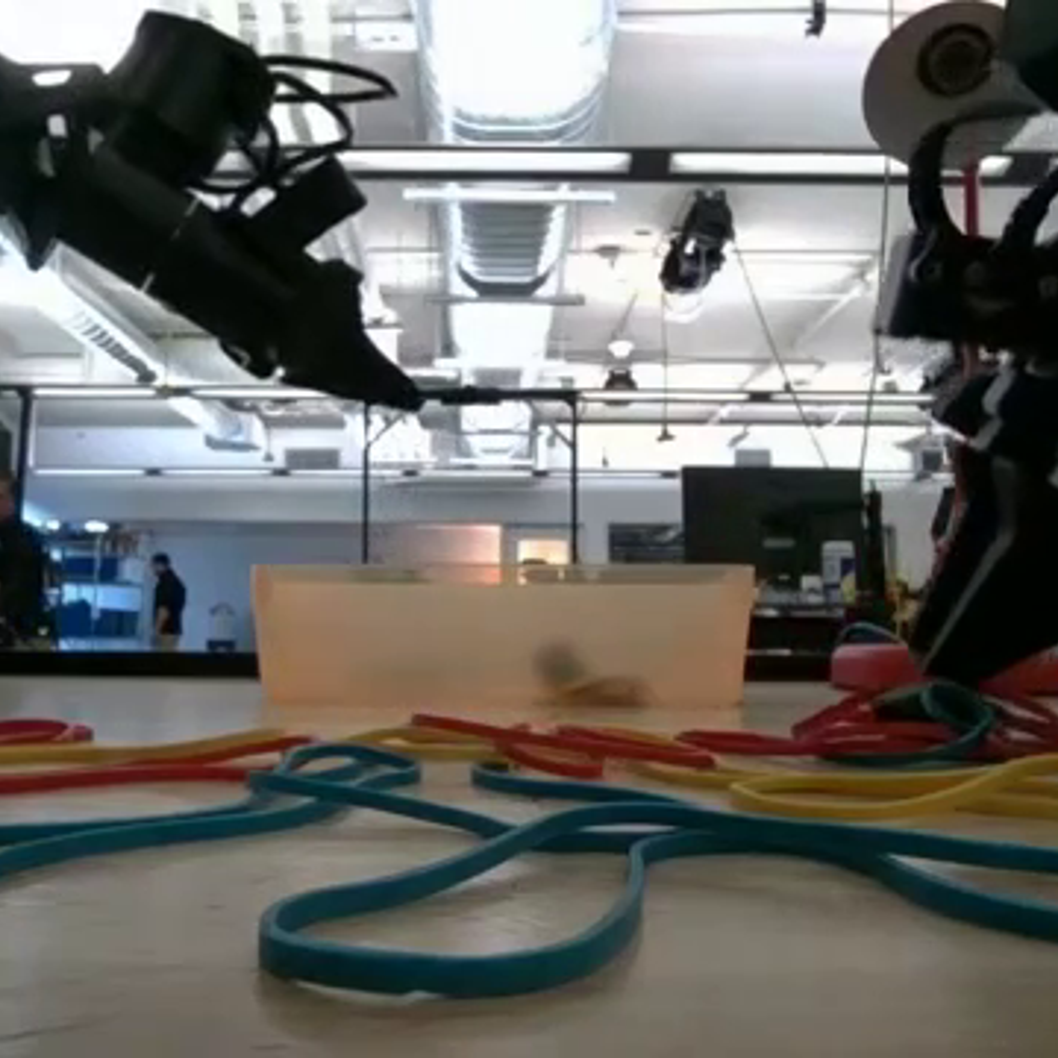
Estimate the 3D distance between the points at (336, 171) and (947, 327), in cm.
33.4
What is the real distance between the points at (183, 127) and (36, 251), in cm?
9.5
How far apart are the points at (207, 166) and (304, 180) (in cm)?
5.6
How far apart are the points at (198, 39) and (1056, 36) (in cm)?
39.9
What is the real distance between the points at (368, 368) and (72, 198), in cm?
16.6
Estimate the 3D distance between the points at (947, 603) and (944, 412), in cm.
7.7
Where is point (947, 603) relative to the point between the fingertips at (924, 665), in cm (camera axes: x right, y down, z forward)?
1.2, -2.0, 0.8
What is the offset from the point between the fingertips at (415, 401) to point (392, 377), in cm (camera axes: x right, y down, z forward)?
-1.2, -1.0, -2.2
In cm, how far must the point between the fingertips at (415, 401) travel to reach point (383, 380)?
3.1
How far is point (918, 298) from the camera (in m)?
0.276
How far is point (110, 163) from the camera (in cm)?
46.3
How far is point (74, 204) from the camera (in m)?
0.459
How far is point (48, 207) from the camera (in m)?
0.458
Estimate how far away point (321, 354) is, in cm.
44.4
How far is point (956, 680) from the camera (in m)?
0.298
